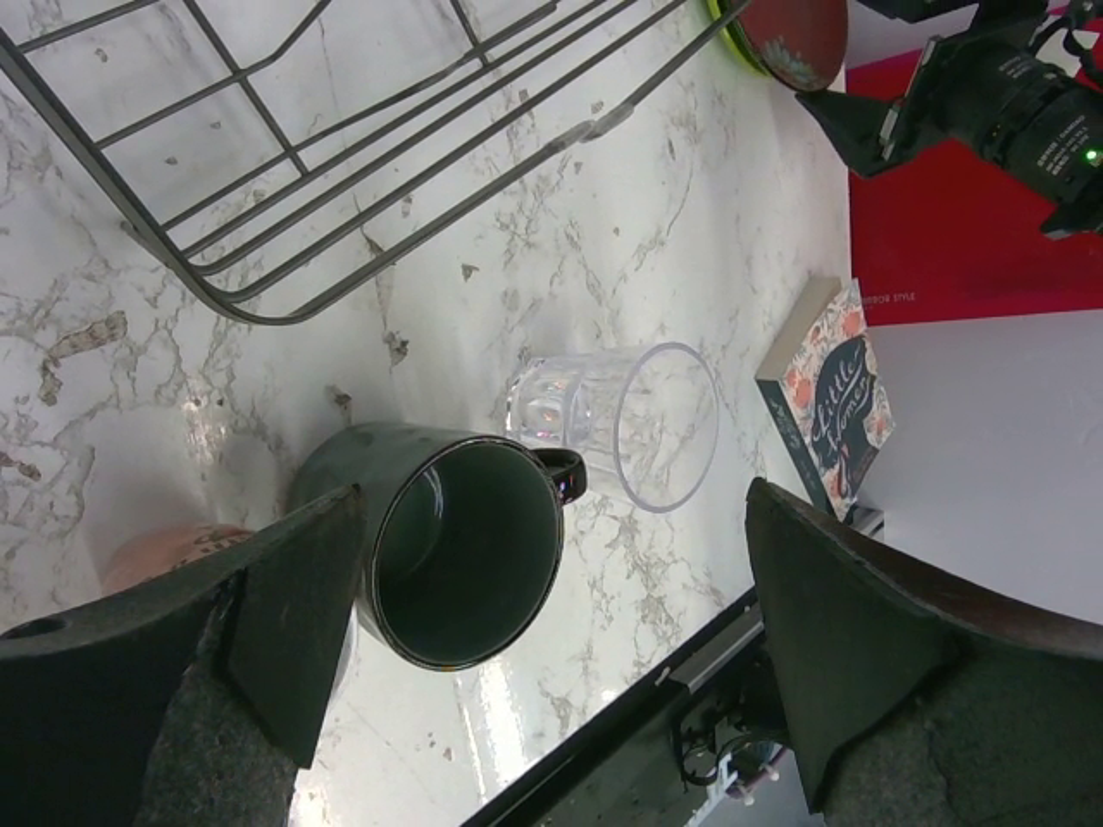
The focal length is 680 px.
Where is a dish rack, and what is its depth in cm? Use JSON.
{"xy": [500, 59], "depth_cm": 34.8}
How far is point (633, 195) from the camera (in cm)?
43.0
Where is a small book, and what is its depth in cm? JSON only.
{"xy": [817, 379], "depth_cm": 57.7}
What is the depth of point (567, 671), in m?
0.428
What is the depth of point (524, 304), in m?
0.375
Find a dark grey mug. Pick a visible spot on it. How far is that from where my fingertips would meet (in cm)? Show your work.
Where the fingertips would meet: at (554, 500), depth ≈ 14.9 cm
Dark grey mug: at (466, 507), depth ≈ 32.6 cm
Forward = object depth - fingertip depth = 32.6 - 14.9 = 17.7 cm
Right of the fingertips ≈ -4.4 cm
Down from the fingertips ≈ 2.5 cm
Distance = √(forward² + right² + down²) = √(17.7² + (-4.4)² + 2.5²) = 18.4 cm
